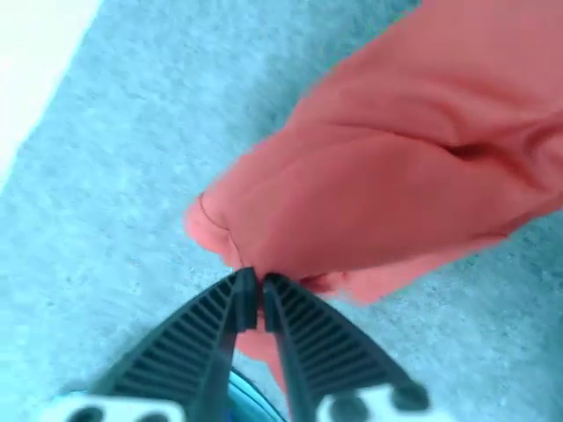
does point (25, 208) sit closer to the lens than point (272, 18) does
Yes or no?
No.
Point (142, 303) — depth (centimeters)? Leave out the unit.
35.1
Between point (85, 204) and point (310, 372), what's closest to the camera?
point (310, 372)
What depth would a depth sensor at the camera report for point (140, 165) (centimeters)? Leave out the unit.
34.4
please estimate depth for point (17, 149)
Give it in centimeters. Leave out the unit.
39.5
